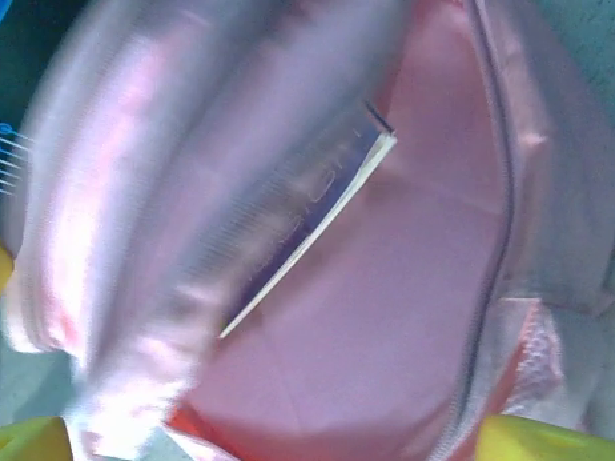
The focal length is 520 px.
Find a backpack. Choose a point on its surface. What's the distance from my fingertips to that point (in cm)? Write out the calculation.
Where the fingertips would meet: at (272, 444), depth ≈ 9.3 cm
Backpack: at (296, 101), depth ≈ 16.5 cm
Forward = object depth - fingertip depth = 16.5 - 9.3 = 7.2 cm
Right of the fingertips ≈ 0.9 cm
Down from the fingertips ≈ -8.2 cm
Straight-line distance = √(forward² + right² + down²) = √(7.2² + 0.9² + (-8.2)²) = 10.9 cm
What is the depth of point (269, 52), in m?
0.17
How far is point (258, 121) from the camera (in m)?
0.17
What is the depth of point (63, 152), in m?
0.18
